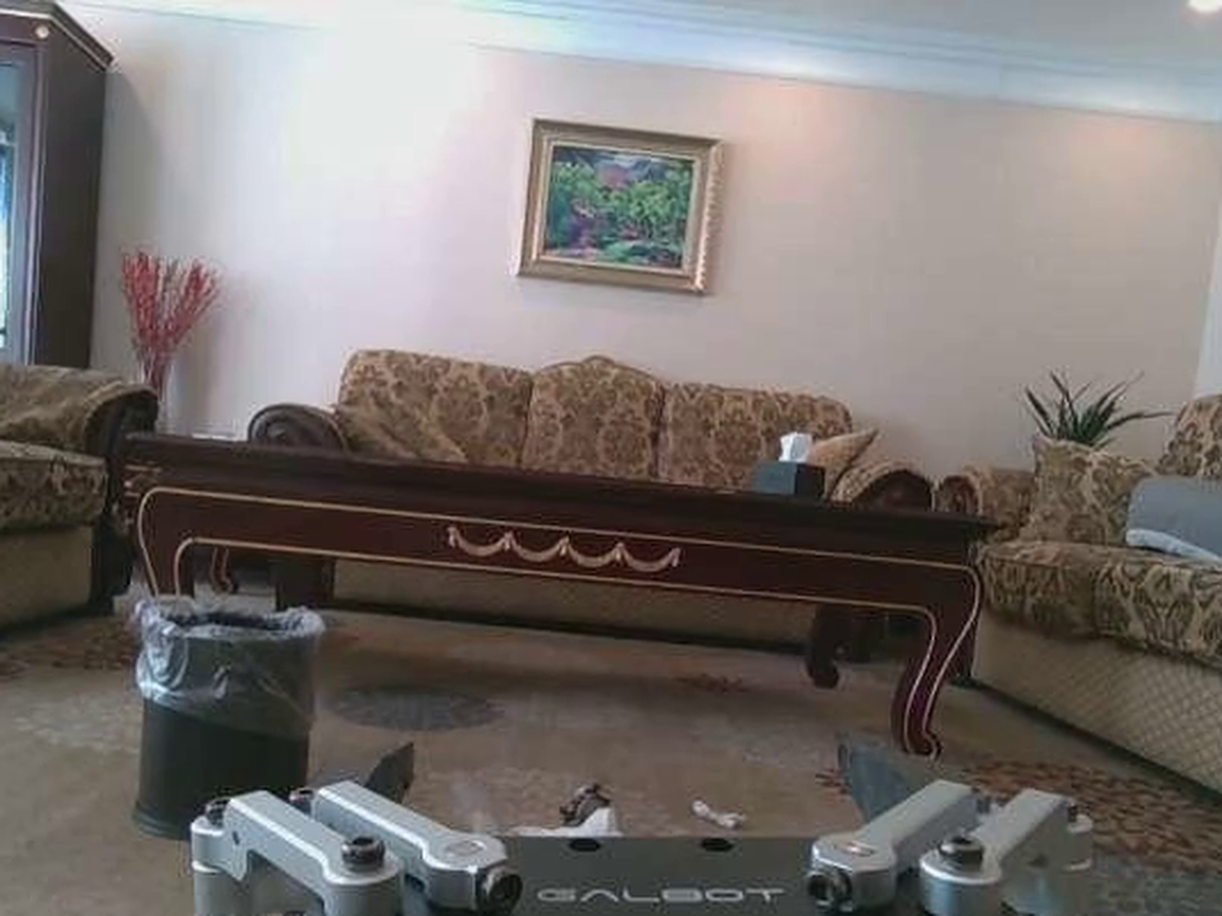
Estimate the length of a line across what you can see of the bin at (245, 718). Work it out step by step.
True size ≈ 20.8 cm
Endpoints: (142, 718), (314, 718)
Apparent size = 314 − 142 = 172 px
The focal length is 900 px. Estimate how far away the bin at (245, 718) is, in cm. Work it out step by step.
Distance from the camera = focal length × true size / apparent size = 900 × 20.8 / 172 = 108.8 cm
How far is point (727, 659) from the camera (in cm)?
278.4
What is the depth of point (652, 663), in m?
2.613
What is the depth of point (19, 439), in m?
2.254
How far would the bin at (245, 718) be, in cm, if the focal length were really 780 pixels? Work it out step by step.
Distance from the camera = focal length × true size / apparent size = 780 × 20.8 / 172 = 94.3 cm
